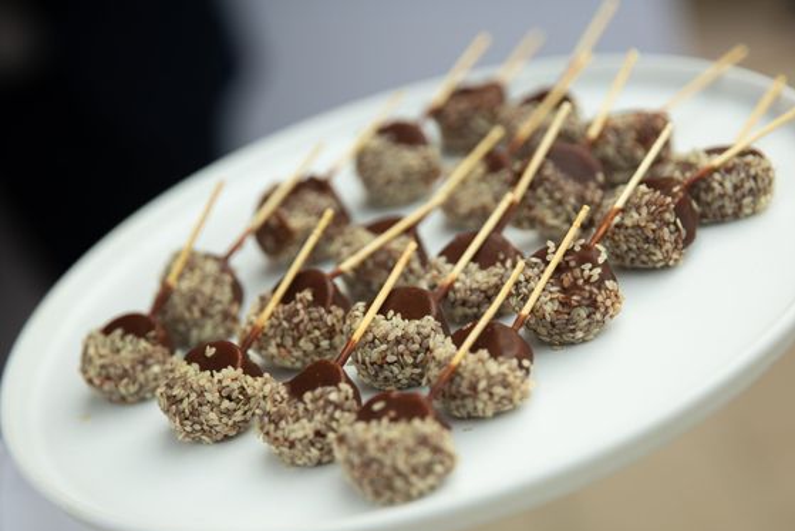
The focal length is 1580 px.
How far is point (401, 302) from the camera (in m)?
0.469
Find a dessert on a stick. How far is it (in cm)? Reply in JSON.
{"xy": [406, 434], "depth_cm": 42.2}
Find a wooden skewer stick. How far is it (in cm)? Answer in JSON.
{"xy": [423, 207], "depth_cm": 53.1}
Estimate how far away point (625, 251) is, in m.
0.486
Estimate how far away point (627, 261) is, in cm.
48.7
